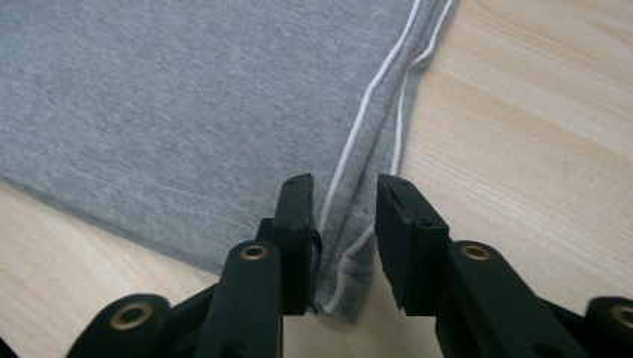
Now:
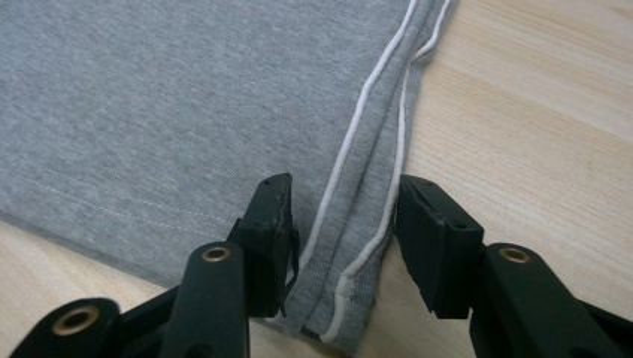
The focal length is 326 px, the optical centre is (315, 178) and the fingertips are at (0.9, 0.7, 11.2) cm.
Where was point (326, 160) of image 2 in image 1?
[331, 154]
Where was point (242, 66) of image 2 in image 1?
[256, 69]
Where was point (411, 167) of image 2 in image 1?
[406, 163]
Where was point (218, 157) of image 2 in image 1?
[234, 149]
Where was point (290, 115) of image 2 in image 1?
[299, 114]
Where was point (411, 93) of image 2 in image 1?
[408, 96]
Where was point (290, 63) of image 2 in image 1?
[300, 66]
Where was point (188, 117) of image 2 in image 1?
[207, 113]
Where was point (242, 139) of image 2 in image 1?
[256, 134]
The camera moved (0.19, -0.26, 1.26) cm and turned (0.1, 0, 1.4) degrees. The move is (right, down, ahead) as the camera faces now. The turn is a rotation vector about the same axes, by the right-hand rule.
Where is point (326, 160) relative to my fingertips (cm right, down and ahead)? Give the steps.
In image 1: (331, 154)
Lens distortion: small
With the camera's turn undone = (331, 154) rotated by (-0.1, 0, -1.4) degrees = (330, 154)
Disparity in y = 154 - 160 = -6 px, too small to triangulate
Estimated depth ≈ 10.6 cm
Right of the camera = (x - centre x) × depth / focal length = (326 - 315) × 10.6 / 326 = 0.4 cm
Down from the camera = (y - centre y) × depth / focal length = (160 - 178) × 10.6 / 326 = -0.6 cm
Offset = (right, down, depth) - fingertips = (0.4, -0.6, 10.6) - (0.9, 0.7, 11.2) = (-0.5, -1.3, -0.6) cm
Would the fingertips close on that exact spot? maybe
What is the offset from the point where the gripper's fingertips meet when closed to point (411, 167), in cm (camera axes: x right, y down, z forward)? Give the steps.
In image 1: (406, 163)
Lens distortion: small
With the camera's turn undone = (406, 163) rotated by (-0.1, 0, -1.4) degrees = (406, 161)
Disparity in y = 161 - 167 = -6 px, too small to triangulate
Estimated depth ≈ 10.5 cm
Right of the camera = (x - centre x) × depth / focal length = (411 - 315) × 10.5 / 326 = 3.1 cm
Down from the camera = (y - centre y) × depth / focal length = (167 - 178) × 10.5 / 326 = -0.4 cm
Offset = (right, down, depth) - fingertips = (3.1, -0.4, 10.5) - (0.9, 0.7, 11.2) = (2.2, -1.1, -0.7) cm
Would the fingertips close on that exact spot? maybe
